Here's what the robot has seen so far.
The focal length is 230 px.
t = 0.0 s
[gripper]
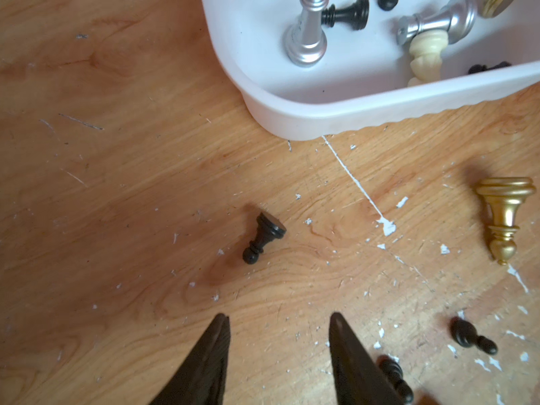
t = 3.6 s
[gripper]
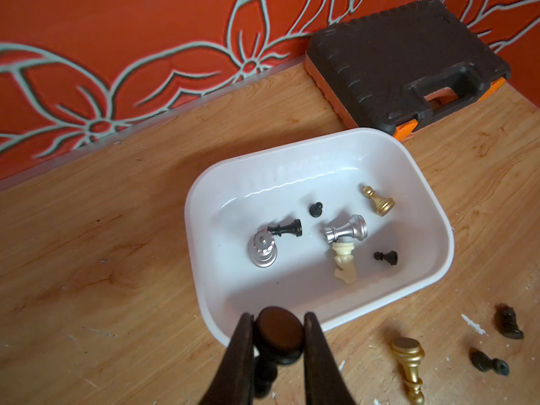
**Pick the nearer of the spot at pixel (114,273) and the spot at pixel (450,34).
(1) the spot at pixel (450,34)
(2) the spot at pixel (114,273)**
(2)

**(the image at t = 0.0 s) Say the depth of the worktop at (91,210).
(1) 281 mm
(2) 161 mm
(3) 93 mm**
(2)

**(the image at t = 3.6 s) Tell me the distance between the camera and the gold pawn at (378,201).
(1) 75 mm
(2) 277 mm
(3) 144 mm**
(2)

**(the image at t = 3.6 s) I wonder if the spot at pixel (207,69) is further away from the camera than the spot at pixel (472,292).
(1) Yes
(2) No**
(1)

